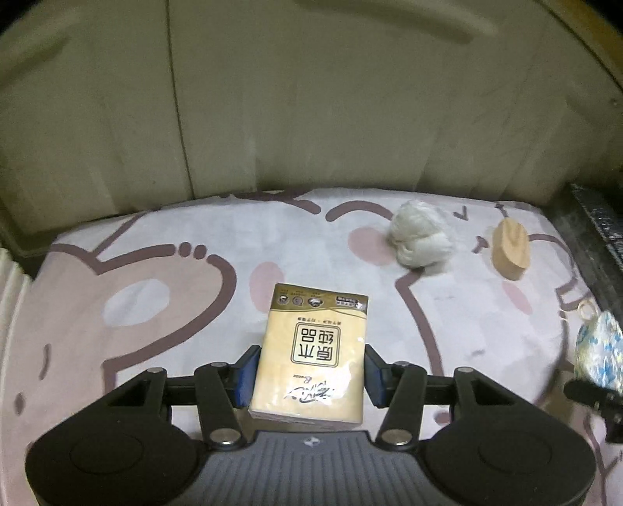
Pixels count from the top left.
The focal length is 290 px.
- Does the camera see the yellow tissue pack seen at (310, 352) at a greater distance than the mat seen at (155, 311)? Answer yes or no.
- no
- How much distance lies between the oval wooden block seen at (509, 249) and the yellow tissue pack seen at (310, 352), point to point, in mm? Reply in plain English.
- Measured in 3D, the distance from the oval wooden block seen at (509, 249) to the yellow tissue pack seen at (310, 352) is 250 millimeters.
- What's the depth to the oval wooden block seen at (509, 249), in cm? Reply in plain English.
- The estimated depth of the oval wooden block seen at (509, 249) from the camera is 25.2 centimeters.
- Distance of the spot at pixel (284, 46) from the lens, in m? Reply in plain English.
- The estimated depth of the spot at pixel (284, 46) from the camera is 0.165 meters.
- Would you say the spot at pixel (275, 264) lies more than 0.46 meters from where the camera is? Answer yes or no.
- no
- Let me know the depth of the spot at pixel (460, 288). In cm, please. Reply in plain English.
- The depth of the spot at pixel (460, 288) is 23.2 centimeters.
